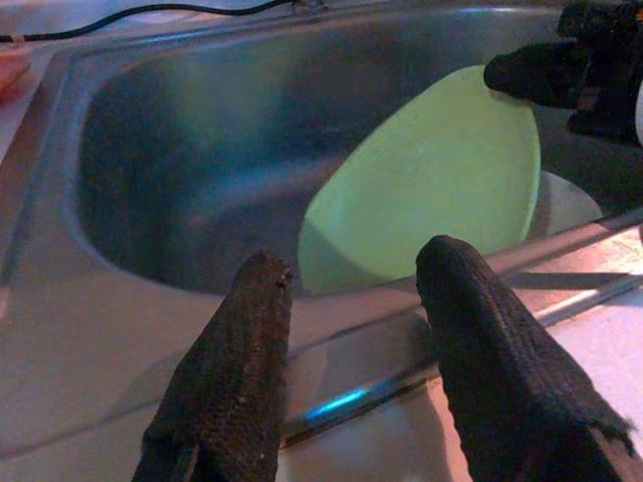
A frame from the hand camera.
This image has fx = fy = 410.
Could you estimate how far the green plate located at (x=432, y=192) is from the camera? About 254mm from the camera.
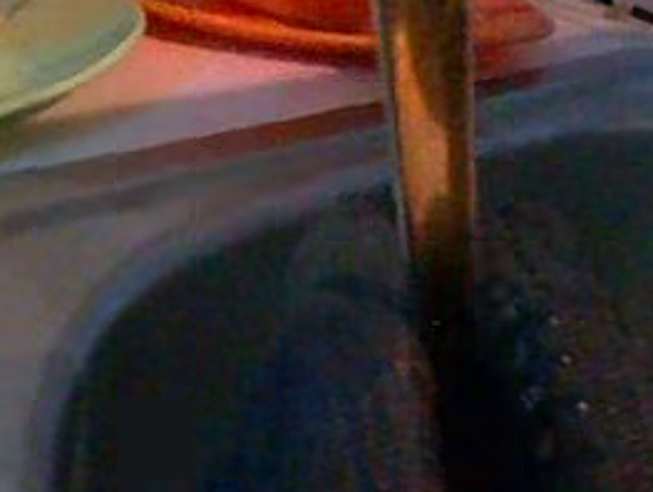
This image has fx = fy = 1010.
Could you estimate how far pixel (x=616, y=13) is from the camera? About 495mm from the camera.
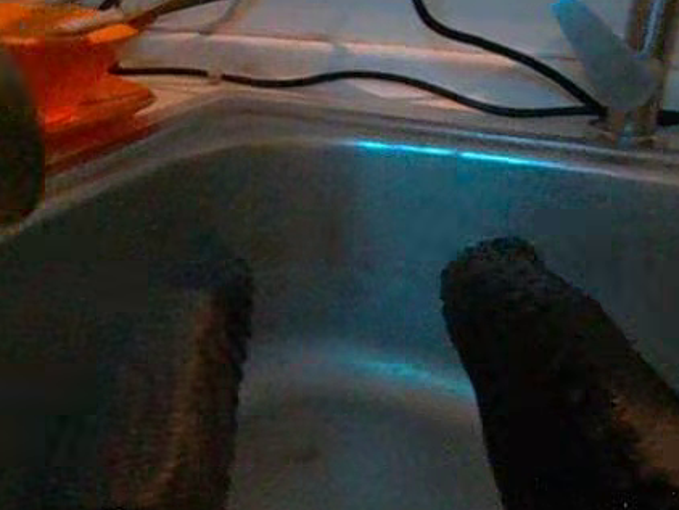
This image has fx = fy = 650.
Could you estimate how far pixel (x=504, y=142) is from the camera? About 394mm from the camera.
